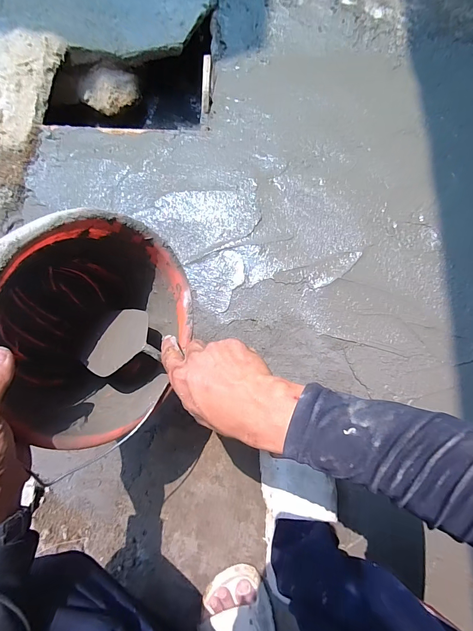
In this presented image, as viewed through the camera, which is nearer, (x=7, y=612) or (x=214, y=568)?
(x=7, y=612)

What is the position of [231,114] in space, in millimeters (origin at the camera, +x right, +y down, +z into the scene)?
(-11, -473, 748)

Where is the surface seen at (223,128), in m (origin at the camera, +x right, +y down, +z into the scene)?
(-0.030, -0.433, 0.736)

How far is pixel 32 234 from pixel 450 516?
0.398m

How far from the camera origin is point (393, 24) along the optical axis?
0.816 m

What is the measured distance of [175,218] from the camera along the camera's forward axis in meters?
0.674

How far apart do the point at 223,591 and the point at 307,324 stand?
0.493 meters

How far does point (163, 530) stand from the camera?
0.582 m

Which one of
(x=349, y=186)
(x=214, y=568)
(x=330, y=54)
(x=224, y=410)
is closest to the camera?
(x=224, y=410)

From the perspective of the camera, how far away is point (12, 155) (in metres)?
0.721

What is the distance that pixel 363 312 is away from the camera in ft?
2.054

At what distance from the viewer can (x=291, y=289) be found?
2.099 feet

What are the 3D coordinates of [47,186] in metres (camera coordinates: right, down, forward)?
(-0.425, -0.289, 0.715)

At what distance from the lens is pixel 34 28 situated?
2.626ft

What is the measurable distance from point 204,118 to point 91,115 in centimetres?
40.0

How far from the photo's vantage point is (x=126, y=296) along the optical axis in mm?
472

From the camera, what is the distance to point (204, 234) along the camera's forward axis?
26.21 inches

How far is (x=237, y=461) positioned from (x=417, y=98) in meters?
0.903

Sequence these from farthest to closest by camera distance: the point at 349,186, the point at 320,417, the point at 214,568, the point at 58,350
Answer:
the point at 349,186, the point at 214,568, the point at 58,350, the point at 320,417

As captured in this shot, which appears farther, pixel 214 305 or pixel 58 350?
pixel 214 305

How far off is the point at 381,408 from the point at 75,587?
356 millimetres

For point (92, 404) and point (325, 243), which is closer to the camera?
point (92, 404)

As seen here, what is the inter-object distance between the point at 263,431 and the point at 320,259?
46.4cm
